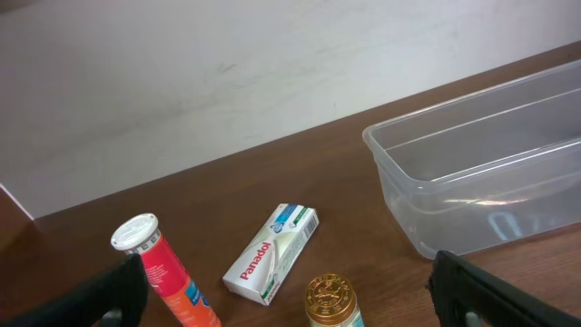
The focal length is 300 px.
Determine whether the white Panadol box seen at (255, 276) is wider than 1 inch. Yes or no? -> yes
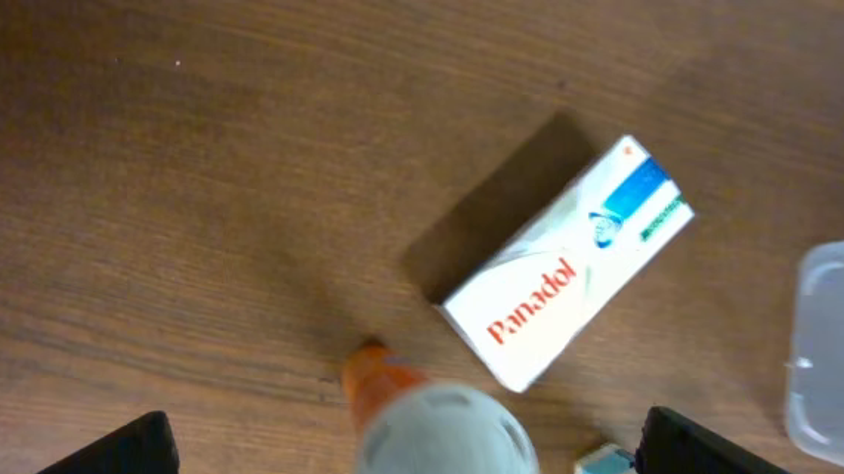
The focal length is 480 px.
Determine whether the box seen at (537, 293) is wider than 1 inch. Yes or no? -> yes
